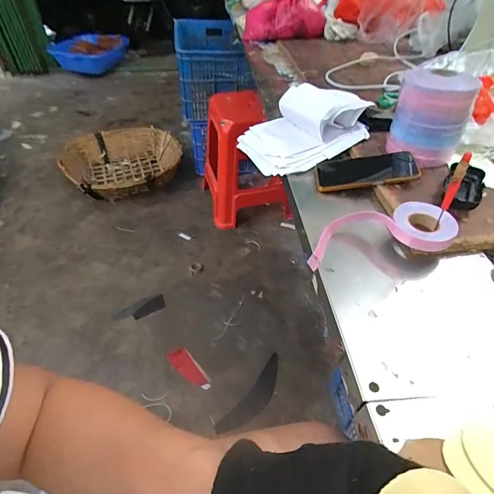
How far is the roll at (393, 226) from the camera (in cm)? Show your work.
Opposite edges: (312, 251), (458, 229)
Physical span across the line of sight ~ 20.5 cm
Span in the image = sqrt((458 - 312)**2 + (251 - 229)**2) = 148 px
Focal length ~ 340 px
Distance from the camera = focal length * physical span / span in the image = 340 * 20.5 / 148 = 47.1 cm
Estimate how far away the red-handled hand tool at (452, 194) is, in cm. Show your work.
Opposite edges: (469, 151), (433, 230)
Physical span across the line of sight ~ 11.2 cm
Span in the image = sqrt((469 - 433)**2 + (230 - 151)**2) = 87 px
Distance from the camera = focal length * physical span / span in the image = 340 * 11.2 / 87 = 43.8 cm
